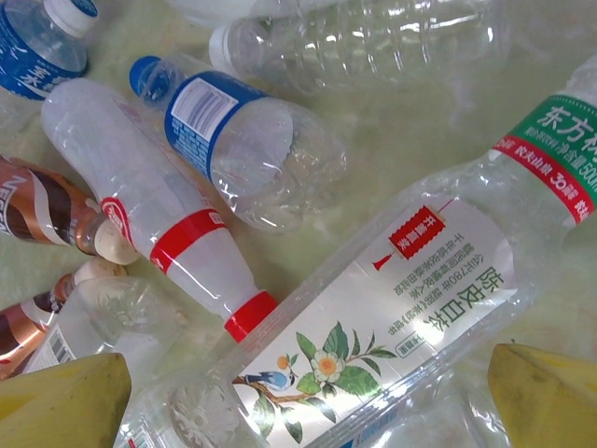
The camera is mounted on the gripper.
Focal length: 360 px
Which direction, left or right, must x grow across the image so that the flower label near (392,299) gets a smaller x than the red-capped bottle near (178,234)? Left.
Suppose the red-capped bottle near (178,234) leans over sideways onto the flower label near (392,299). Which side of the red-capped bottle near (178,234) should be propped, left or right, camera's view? Right.
